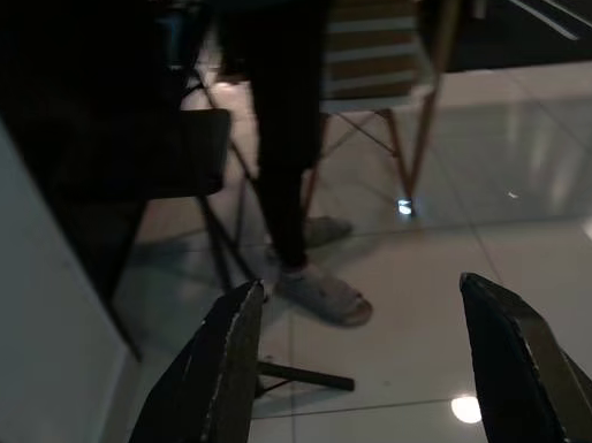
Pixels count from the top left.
What is the distance between the camera and point (361,61)? No need to be exact. Reply in plain English. The depth is 108 centimetres.
What is the depth value of point (369,67)? No need to be exact. Reply in plain English. 109 centimetres.
which of point (182,45) and point (529,353) does the camera see from farther away
Reply in plain English. Probably point (182,45).
